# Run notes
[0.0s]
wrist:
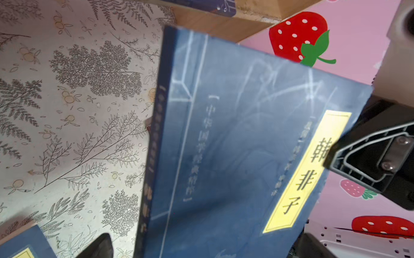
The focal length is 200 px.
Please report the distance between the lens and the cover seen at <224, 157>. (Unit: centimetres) 9.3
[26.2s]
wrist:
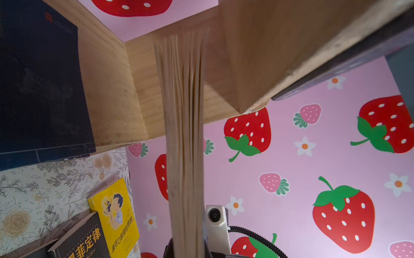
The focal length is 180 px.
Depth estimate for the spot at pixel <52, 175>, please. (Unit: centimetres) 34.8
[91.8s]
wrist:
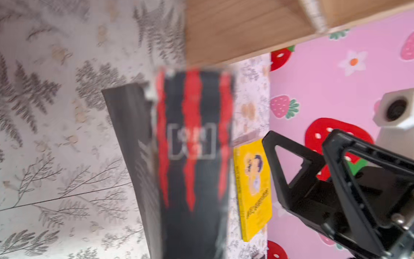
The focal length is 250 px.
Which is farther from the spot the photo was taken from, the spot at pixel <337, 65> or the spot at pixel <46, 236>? spot at pixel <337, 65>
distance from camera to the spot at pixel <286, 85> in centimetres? 75.5
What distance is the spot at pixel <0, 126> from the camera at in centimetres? 20.6
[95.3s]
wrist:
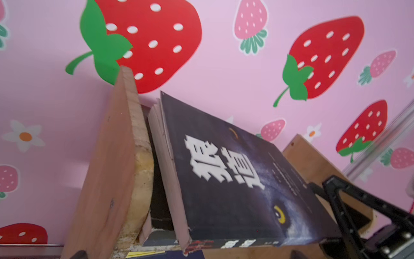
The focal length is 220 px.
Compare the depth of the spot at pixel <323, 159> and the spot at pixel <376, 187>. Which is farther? spot at pixel <376, 187>
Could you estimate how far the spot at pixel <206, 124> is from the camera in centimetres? 24.5
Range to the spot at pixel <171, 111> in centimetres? 21.8
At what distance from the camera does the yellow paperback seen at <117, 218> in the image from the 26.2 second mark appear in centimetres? 48.5
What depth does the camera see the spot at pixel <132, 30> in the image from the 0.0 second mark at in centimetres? 35.9
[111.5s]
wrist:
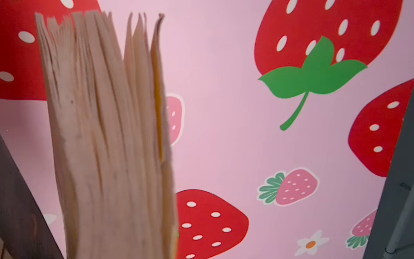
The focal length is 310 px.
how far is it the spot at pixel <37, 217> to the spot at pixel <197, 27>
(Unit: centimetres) 23.6
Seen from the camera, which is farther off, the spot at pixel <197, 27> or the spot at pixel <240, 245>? spot at pixel <240, 245>
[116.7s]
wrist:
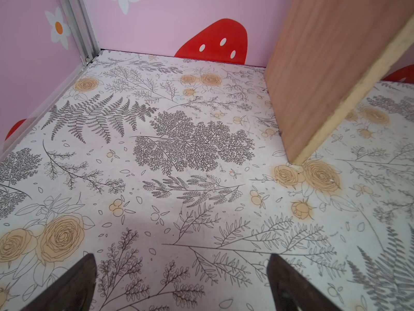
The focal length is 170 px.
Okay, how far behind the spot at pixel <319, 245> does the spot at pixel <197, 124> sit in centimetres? 7.7
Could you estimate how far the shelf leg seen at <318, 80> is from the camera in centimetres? 19.8
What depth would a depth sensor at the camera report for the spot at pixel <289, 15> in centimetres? 28.1
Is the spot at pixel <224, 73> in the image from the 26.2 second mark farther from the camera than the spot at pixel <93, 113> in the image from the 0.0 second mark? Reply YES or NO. YES
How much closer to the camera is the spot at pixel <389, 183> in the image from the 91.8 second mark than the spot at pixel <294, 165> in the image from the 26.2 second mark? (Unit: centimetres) 42.2
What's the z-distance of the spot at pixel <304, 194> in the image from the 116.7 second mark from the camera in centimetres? 20.3
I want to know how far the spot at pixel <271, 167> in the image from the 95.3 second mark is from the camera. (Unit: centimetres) 27.6
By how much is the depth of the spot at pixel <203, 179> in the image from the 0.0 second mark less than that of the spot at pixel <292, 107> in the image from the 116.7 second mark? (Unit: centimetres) 14.9
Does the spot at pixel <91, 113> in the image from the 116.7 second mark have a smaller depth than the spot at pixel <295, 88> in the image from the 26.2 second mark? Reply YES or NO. NO
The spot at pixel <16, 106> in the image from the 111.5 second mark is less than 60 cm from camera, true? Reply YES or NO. YES
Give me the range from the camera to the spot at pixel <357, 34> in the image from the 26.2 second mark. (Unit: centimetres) 7.1
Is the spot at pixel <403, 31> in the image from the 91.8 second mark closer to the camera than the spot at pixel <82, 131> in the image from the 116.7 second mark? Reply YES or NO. NO
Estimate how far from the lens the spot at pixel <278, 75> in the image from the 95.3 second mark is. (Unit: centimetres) 47.5
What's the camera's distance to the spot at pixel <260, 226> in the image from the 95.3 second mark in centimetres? 18.0
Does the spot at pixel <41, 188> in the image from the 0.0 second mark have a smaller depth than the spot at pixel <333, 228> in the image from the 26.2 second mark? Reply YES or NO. YES
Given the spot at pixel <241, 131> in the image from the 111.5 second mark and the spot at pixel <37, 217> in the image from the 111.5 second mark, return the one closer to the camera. spot at pixel <37, 217> in the image from the 111.5 second mark
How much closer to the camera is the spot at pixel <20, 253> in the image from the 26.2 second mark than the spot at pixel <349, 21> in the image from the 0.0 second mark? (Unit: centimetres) 27.9
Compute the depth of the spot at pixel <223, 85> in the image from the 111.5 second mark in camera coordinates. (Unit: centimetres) 38.2
